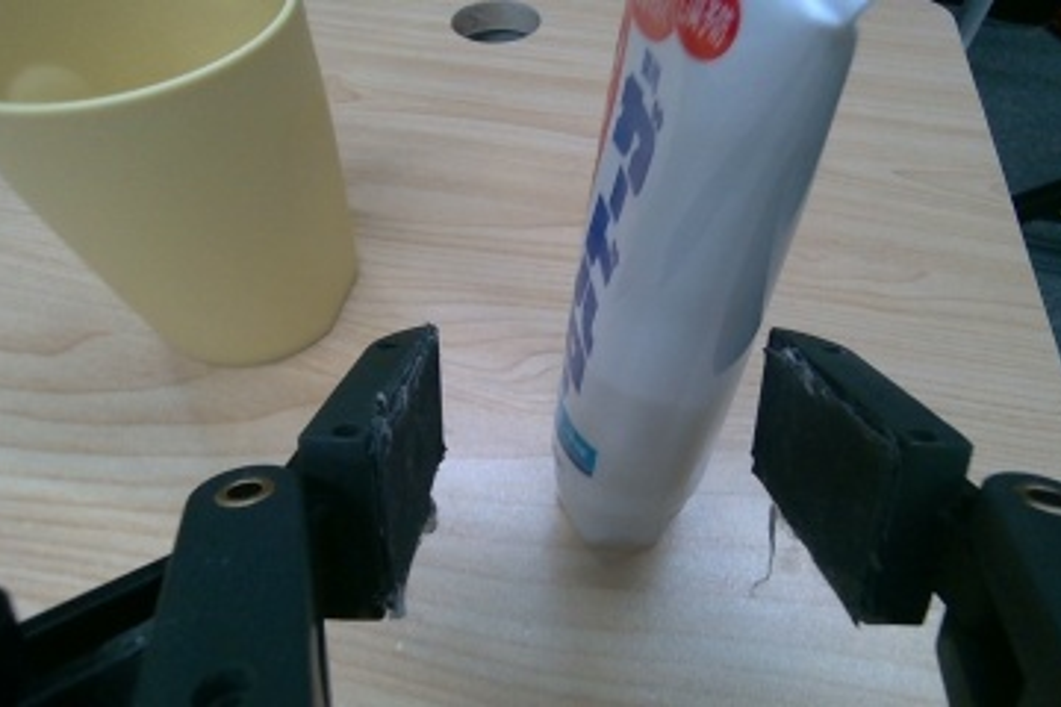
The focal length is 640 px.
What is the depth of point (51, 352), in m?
0.218
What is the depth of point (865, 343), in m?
0.219
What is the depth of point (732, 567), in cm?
17.4
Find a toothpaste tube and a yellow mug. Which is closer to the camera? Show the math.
Toothpaste tube: pixel (729, 66), depth ≈ 6.9 cm
Yellow mug: pixel (137, 107), depth ≈ 13.2 cm
Compare the depths: 6.9 < 13.2
Answer: toothpaste tube
